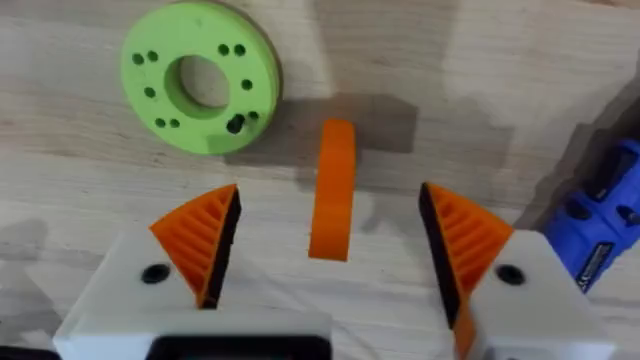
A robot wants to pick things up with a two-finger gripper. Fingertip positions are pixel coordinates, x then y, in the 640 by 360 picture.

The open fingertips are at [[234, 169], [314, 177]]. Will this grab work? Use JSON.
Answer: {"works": false, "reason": "finger_hits_object"}

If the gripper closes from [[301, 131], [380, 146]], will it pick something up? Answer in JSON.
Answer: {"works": false, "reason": "misses"}

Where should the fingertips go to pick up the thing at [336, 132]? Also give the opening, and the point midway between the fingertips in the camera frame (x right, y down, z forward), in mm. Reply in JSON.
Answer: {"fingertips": [[294, 187], [372, 196]], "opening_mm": 42, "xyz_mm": [5, 9, 196]}

